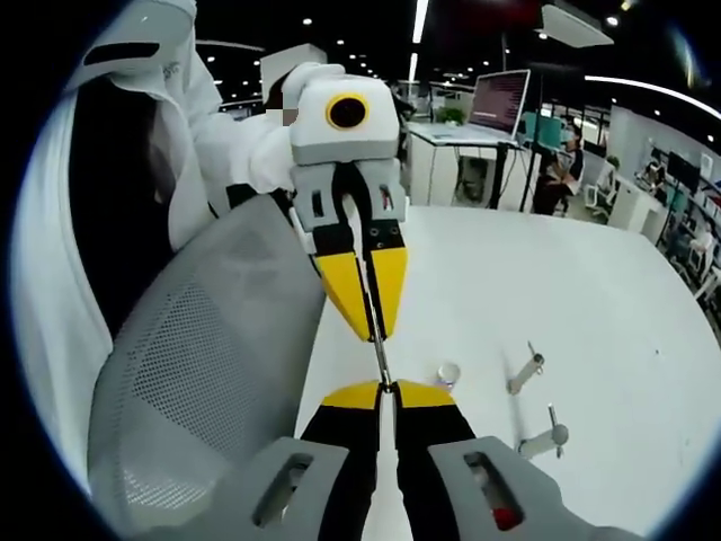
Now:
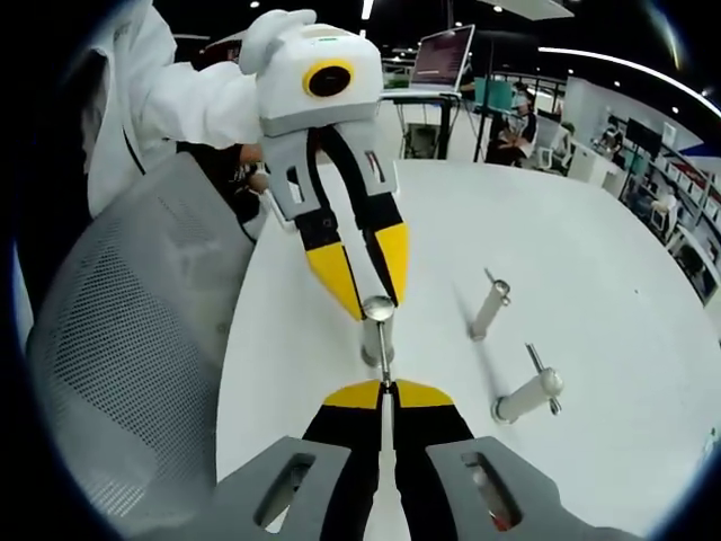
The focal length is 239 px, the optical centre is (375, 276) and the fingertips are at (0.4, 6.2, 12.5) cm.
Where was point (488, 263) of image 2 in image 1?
[526, 323]
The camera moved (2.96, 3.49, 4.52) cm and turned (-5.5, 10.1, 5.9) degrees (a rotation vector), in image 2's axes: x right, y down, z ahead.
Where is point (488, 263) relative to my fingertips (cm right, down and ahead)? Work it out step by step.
Same point in image 1: (526, 323)
Lens distortion: too large to triangulate
Depth: about 26.5 cm
Right of the camera: about 13.6 cm
Down from the camera: about -1.6 cm
Offset = (right, down, depth) - fingertips = (13.6, -1.6, 26.5) - (0.4, 6.2, 12.5) = (13.2, -7.8, 14.0) cm
Would the fingertips close on that exact spot? no
